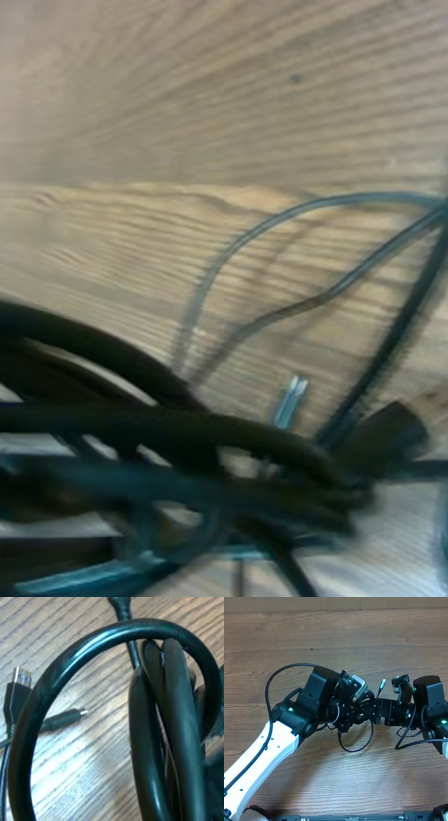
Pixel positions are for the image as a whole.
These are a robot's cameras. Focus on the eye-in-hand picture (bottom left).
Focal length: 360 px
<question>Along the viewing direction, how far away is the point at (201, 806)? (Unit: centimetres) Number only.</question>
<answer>6.9</answer>
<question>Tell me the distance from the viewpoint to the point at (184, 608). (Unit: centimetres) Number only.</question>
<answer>33.1</answer>
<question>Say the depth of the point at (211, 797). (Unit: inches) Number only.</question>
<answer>3.5</answer>
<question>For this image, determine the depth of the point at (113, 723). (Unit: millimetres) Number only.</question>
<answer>286</answer>
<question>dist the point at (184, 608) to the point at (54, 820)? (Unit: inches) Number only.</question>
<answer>8.4</answer>
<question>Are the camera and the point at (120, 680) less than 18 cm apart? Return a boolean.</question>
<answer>False</answer>
